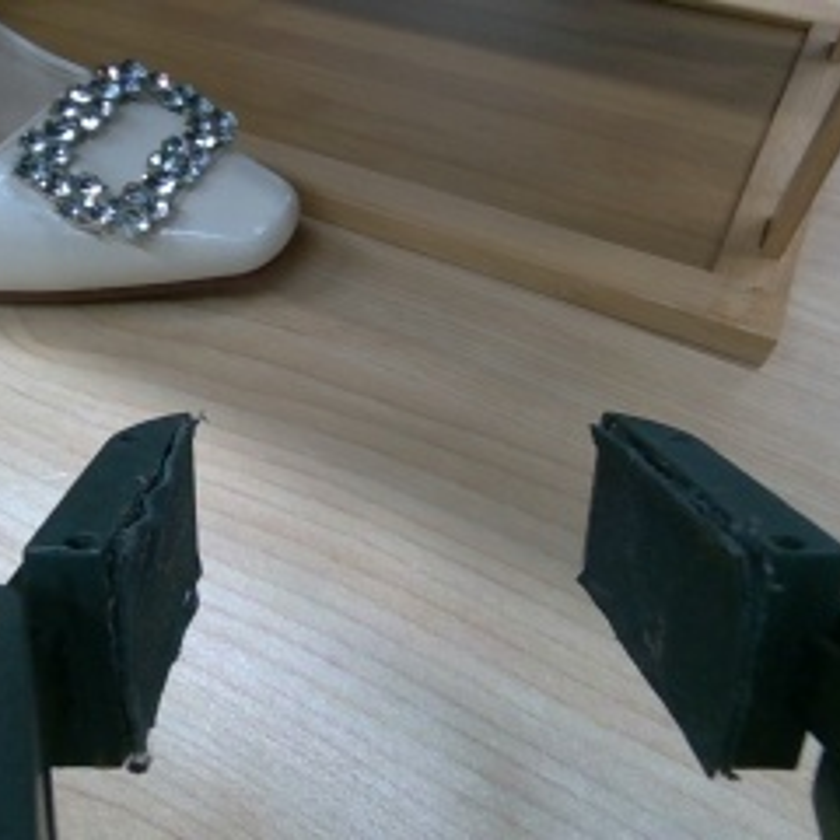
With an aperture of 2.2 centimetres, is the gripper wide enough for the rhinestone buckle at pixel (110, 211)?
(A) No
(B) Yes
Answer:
A
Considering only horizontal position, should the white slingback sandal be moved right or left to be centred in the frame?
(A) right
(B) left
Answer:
A
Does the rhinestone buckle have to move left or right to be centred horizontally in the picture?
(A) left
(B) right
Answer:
B
